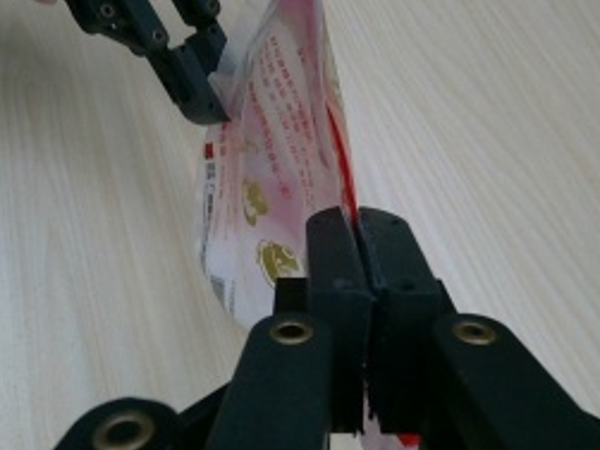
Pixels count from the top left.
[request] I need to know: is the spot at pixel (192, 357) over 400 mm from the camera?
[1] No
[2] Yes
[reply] [1] No
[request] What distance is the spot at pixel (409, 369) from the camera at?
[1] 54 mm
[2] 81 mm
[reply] [2] 81 mm
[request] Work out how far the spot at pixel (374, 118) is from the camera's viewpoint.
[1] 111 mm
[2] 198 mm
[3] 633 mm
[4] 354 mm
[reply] [4] 354 mm
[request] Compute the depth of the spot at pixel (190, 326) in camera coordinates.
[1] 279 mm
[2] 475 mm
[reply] [1] 279 mm
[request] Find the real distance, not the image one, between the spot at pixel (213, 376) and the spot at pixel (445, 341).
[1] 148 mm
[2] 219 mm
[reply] [2] 219 mm
